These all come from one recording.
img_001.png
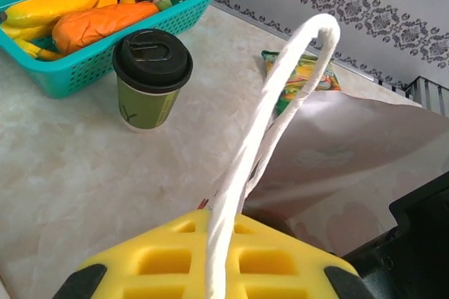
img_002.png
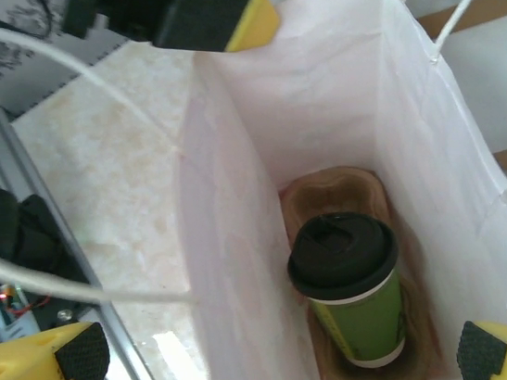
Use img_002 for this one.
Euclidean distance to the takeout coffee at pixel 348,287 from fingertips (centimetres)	17.2
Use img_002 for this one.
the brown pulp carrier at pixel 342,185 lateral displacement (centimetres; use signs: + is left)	-6.5
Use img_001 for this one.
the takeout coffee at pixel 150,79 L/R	left
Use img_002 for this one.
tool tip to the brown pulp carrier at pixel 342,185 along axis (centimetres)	28.7
